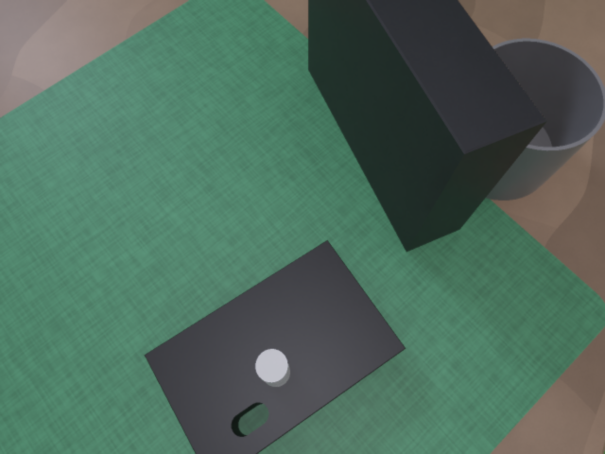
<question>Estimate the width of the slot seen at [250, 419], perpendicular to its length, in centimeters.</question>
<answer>1</answer>
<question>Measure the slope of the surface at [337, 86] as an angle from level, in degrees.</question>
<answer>90</answer>
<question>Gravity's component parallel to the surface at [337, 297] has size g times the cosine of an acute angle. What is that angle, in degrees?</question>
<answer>90</answer>
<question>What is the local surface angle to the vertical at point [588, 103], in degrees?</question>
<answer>0</answer>
